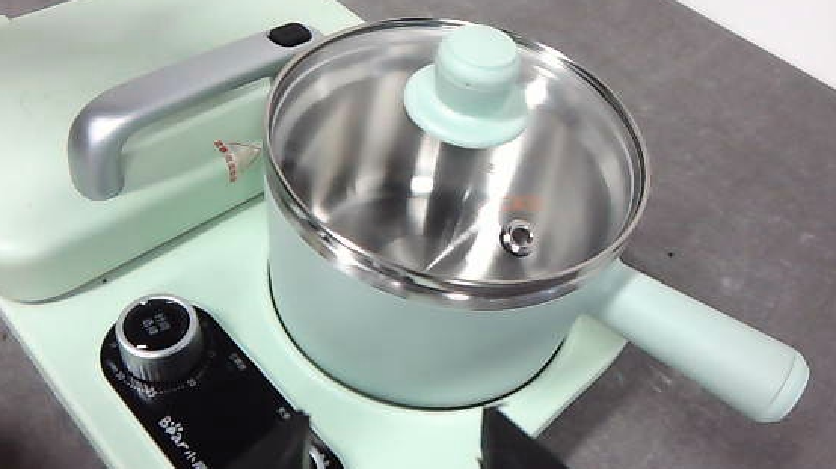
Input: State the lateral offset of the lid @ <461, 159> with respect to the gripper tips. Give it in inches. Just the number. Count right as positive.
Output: 1.0
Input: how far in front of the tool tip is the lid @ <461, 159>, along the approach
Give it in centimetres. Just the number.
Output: 16.0
